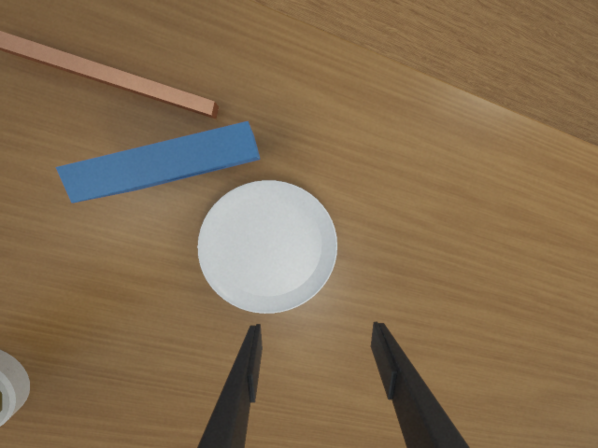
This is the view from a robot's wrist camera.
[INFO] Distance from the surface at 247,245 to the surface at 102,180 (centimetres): 13.8
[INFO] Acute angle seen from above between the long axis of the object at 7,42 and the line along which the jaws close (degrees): 17
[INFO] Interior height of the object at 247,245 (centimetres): 1.1
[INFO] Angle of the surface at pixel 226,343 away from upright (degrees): 90
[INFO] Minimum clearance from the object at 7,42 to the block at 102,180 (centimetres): 2.2
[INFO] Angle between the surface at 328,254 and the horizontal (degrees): 38
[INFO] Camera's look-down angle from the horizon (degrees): 76
